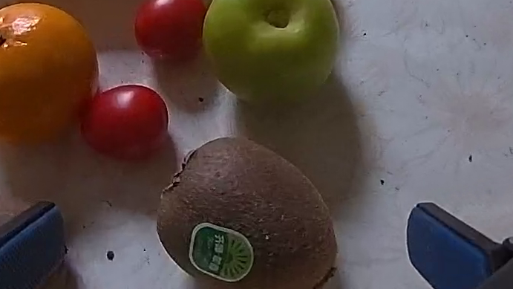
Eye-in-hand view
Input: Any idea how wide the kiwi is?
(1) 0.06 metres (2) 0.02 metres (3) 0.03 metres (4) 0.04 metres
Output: 1
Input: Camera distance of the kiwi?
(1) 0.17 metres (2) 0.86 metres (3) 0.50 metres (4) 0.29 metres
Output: 1
